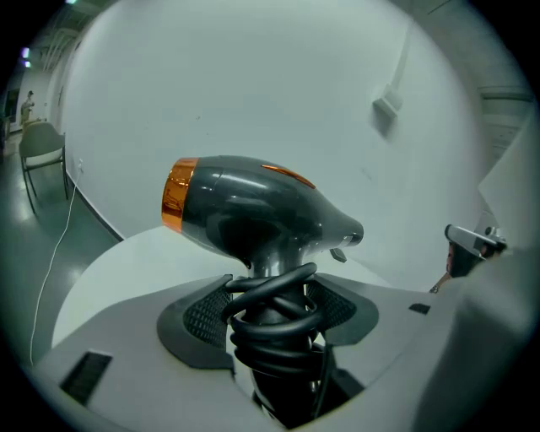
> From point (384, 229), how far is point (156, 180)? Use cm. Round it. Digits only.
101
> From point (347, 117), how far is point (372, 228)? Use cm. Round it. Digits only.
44
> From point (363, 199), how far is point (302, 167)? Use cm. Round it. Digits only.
26
